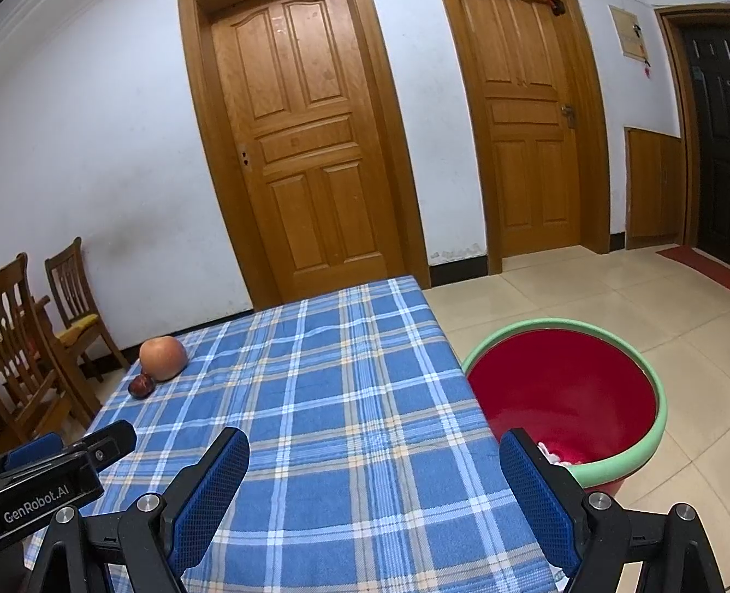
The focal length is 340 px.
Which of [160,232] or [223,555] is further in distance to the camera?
[160,232]

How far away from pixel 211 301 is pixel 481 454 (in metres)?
1.798

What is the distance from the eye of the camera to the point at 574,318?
1301mm

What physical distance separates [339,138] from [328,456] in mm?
1758

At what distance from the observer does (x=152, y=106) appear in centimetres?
128.5

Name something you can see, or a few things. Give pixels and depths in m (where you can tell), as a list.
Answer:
- round orange-tan fruit (164, 358): 0.428 m
- red mat (703, 268)
- blue plaid cloth (329, 401): 0.330 m

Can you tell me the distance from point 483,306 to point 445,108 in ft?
3.339

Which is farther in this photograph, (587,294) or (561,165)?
(561,165)

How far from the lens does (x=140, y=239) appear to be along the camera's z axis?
1554 millimetres

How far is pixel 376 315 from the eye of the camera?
0.474m

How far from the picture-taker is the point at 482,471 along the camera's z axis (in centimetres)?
21.5

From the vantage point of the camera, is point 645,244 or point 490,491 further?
point 645,244

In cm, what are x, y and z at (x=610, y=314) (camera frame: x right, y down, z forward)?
(112.4, 4.7, 125.7)

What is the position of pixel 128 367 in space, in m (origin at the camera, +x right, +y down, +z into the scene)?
(-1.492, 0.394, 1.703)

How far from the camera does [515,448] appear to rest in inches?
3.63

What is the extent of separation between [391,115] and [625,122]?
1591 mm

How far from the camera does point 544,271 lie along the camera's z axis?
1.770 m

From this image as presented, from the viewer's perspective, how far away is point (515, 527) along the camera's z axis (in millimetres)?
166
